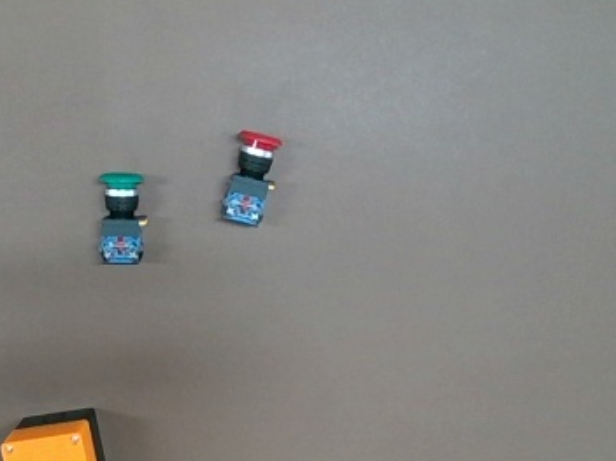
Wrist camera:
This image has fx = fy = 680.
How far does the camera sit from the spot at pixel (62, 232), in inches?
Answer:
23.5 in
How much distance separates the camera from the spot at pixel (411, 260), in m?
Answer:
0.633 m
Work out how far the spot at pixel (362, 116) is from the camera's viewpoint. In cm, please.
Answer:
61.4 cm
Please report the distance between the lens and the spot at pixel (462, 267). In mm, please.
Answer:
639 mm
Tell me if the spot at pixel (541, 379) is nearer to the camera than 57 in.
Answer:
yes
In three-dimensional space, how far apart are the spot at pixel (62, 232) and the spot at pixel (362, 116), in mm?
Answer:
287 mm
